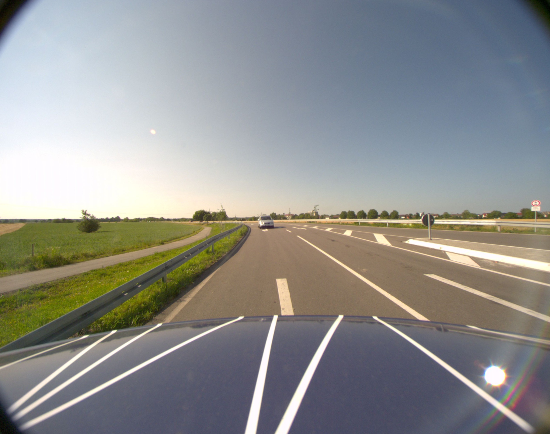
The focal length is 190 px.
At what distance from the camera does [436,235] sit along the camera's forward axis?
1283 centimetres

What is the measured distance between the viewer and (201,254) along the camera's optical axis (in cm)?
680

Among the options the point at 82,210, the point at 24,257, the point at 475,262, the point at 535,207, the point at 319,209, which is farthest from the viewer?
the point at 82,210

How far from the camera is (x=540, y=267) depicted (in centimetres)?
499

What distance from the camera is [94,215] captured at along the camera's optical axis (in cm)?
5598

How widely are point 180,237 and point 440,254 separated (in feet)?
114

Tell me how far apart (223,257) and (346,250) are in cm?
544

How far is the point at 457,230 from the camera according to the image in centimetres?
1437

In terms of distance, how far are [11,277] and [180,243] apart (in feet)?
53.0

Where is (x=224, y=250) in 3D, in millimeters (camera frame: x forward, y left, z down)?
(9551, 2553, 1555)

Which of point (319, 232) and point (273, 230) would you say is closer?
point (319, 232)

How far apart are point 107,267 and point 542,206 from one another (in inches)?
1418

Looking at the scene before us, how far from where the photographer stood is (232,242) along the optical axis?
37.8 feet

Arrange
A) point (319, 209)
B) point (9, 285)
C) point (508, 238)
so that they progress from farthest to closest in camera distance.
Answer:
1. point (319, 209)
2. point (508, 238)
3. point (9, 285)

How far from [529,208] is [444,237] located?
56.3 ft

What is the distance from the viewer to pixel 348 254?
25.7 ft

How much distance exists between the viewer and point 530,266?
5.08 m

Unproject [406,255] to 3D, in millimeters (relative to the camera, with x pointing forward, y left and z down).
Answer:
(7283, -4934, 1377)

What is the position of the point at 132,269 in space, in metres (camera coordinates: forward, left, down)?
(9.95, 7.42, 2.59)

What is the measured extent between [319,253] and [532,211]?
2612 centimetres

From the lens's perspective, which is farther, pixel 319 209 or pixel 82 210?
pixel 82 210

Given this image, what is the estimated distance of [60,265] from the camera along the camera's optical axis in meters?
10.8

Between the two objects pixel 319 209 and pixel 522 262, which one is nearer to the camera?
pixel 522 262
